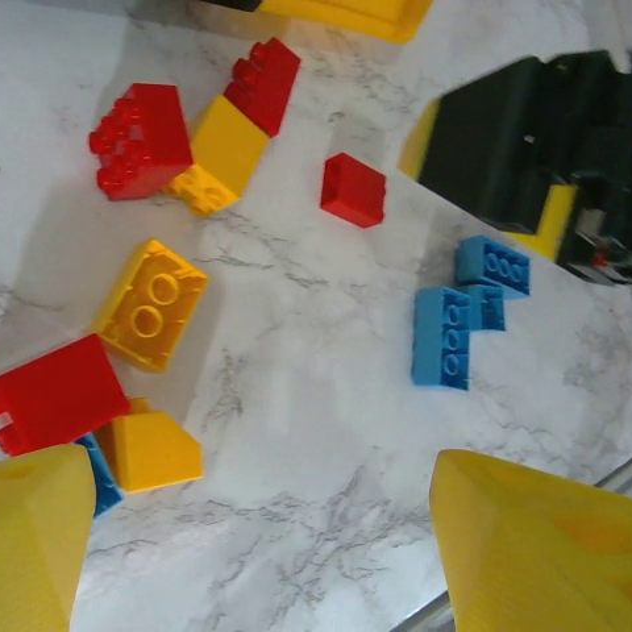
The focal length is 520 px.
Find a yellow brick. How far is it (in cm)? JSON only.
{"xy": [228, 145], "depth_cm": 23.1}
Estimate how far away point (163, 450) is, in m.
0.199
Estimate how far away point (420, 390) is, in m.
0.337
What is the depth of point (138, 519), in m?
0.222
